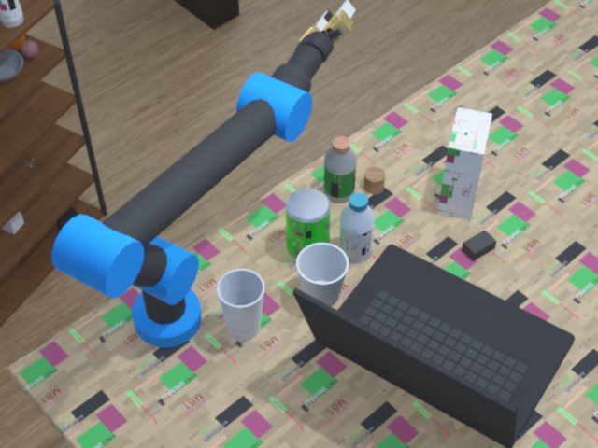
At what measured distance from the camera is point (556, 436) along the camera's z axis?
151.2 cm

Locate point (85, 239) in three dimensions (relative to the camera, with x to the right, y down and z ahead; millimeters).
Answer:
(-277, 20, 1325)

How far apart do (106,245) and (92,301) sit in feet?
4.872

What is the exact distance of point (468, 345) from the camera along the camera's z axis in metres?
1.599

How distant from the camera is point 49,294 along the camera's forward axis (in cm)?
277.5

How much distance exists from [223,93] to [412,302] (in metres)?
1.771

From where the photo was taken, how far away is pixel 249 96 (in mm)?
1564

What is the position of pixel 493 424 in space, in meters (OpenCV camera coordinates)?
(0.271, 0.279, 1.420)

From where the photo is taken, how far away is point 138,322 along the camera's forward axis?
1.599m

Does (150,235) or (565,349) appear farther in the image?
(565,349)

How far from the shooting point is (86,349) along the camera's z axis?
5.275ft

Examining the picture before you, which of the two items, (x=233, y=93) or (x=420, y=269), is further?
(x=233, y=93)

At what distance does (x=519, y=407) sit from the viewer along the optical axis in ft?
5.017

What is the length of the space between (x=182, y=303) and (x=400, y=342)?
0.346m

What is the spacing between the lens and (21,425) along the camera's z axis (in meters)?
2.523

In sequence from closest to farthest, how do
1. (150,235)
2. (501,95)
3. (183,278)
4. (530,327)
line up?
1. (150,235)
2. (183,278)
3. (530,327)
4. (501,95)

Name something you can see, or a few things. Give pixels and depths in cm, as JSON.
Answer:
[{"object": "box", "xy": [463, 163], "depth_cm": 167.4}, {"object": "laptop", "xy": [448, 338], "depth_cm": 160.6}]

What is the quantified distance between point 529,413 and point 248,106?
2.051ft
